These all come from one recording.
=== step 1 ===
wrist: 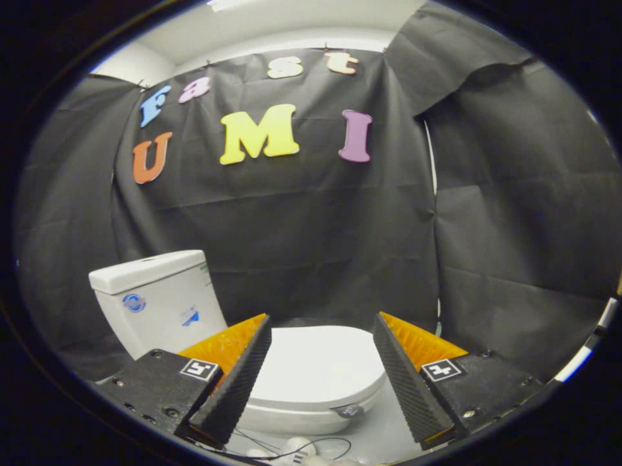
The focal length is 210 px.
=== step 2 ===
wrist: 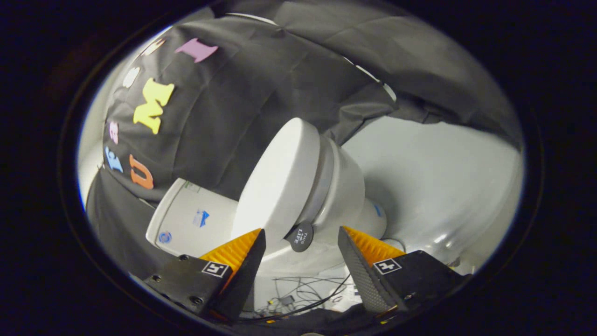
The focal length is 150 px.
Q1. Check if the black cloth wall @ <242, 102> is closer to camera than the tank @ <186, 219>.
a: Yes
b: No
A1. b

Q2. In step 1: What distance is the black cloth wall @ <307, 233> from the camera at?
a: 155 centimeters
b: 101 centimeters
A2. b

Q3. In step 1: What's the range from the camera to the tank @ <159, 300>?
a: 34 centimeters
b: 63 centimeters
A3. a

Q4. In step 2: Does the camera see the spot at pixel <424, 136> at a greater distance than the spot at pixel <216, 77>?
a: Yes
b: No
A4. b

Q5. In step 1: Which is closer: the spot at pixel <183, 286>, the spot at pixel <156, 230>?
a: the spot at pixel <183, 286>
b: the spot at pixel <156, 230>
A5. a

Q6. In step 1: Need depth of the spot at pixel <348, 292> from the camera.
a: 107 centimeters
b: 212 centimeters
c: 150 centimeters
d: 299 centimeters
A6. a

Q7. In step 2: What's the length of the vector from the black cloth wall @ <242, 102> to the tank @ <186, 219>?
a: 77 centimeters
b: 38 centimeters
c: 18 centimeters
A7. a

